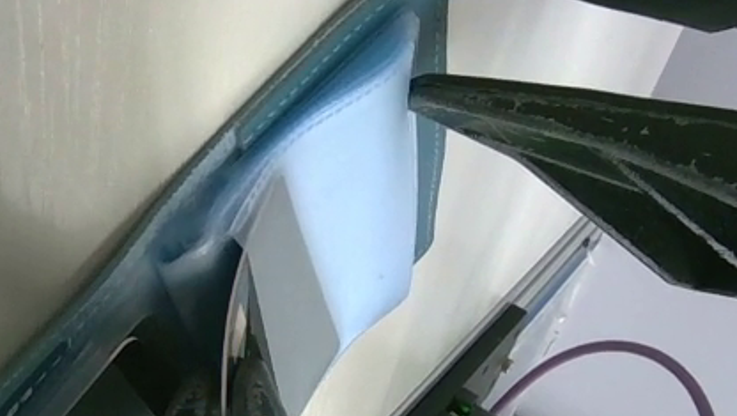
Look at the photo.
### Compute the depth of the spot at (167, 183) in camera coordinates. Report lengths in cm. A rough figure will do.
It's about 12 cm away.

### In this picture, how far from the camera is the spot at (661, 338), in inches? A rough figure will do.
Roughly 25 in from the viewpoint.

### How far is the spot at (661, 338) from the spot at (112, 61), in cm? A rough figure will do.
Roughly 62 cm in a straight line.

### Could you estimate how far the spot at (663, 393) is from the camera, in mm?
The spot at (663, 393) sits about 661 mm away.

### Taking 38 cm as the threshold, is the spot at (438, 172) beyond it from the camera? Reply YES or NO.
NO

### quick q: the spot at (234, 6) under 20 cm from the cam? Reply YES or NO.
YES

